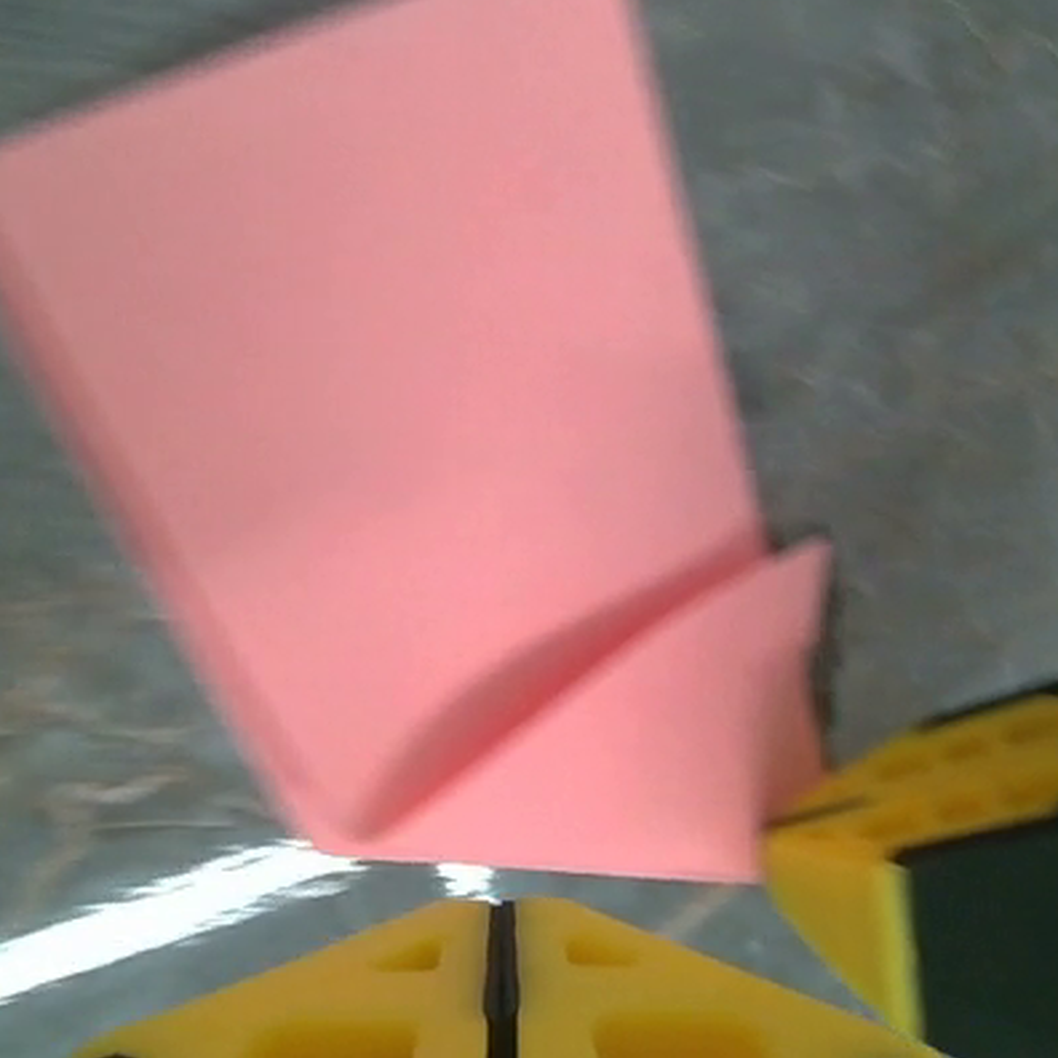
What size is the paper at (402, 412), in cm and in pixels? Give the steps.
Actual size ~ 13.1 cm
Edges: (263, 43), (576, 870)
Size in pixels = sqrt((576 - 263)**2 + (870 - 43)**2) = 884 px
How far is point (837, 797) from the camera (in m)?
0.20
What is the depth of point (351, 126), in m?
0.14
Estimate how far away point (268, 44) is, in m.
0.13
